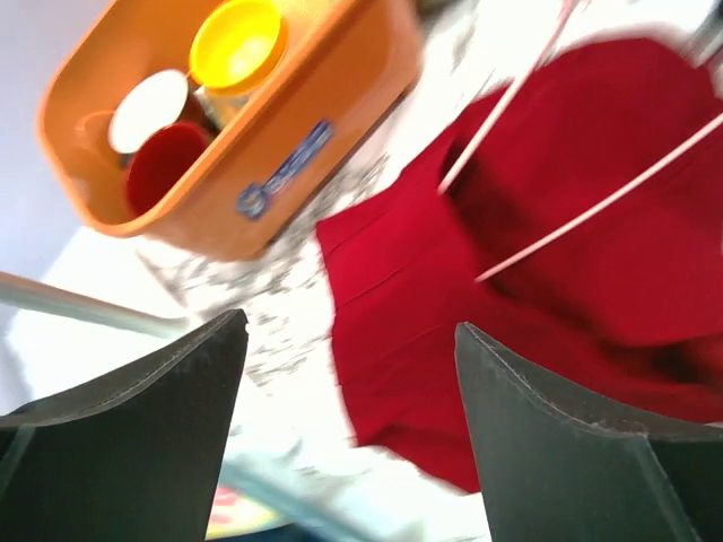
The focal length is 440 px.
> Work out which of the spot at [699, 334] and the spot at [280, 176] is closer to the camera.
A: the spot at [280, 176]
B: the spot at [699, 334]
B
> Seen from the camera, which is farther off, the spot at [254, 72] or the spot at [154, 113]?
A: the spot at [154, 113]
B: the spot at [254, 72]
A
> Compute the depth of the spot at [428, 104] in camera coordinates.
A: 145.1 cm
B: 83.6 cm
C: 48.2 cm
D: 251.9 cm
C
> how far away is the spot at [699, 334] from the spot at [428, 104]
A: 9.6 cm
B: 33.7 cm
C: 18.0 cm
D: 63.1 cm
B
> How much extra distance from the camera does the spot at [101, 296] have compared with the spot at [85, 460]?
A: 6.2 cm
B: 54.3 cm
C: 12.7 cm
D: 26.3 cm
B
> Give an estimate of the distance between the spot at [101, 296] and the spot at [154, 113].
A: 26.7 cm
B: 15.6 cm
A
